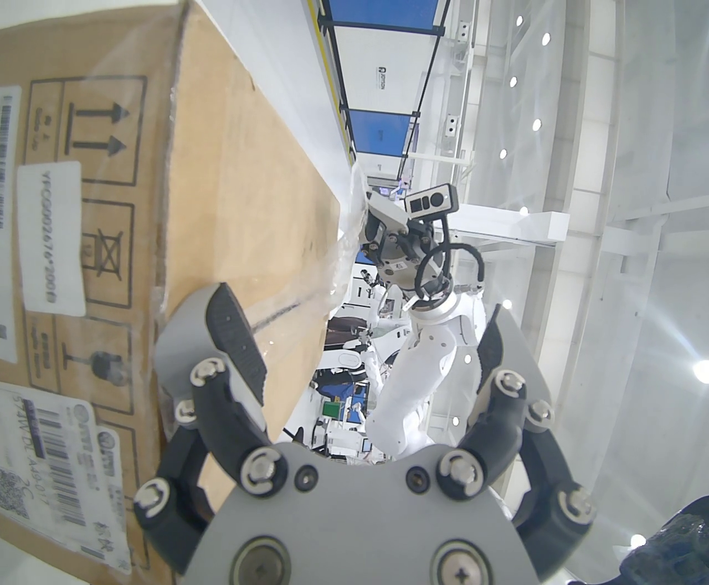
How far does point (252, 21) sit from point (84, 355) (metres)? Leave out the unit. 2.02
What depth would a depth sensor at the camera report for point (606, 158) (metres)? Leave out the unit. 4.17
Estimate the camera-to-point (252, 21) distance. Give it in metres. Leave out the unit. 1.34
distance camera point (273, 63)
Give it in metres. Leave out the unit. 1.68
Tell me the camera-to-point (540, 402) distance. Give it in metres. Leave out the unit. 0.08
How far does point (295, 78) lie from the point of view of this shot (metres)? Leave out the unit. 2.06
